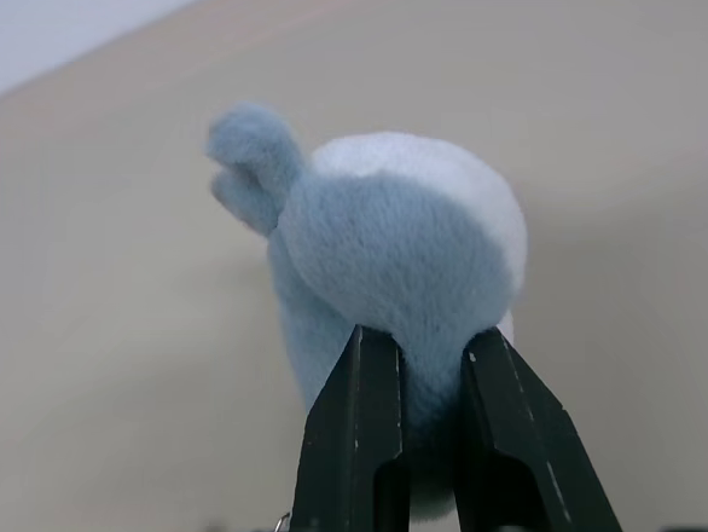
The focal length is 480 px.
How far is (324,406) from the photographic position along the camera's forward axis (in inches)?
2.56

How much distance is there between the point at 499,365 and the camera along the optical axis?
0.227 feet

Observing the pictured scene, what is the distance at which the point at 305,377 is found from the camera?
9.7 cm

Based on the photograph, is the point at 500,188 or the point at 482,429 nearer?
the point at 482,429

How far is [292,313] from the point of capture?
93 millimetres

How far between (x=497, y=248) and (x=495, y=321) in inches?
0.47

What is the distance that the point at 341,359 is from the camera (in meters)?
0.072

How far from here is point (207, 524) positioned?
0.160m

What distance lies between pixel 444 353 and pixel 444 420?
0.010 m

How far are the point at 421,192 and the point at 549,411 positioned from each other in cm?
3.9

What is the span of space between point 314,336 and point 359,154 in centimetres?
3.6

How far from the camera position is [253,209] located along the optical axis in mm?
98

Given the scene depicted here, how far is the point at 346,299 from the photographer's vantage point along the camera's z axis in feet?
0.259

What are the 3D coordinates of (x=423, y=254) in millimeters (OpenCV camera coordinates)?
(11, -2, 75)

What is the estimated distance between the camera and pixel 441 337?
7.3 cm

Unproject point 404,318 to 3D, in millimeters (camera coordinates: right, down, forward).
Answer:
(8, 8, 74)

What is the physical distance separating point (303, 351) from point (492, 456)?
4.4 cm

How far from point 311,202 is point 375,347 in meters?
0.028

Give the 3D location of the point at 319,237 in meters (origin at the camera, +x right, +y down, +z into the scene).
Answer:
(-0.006, -0.005, 0.081)
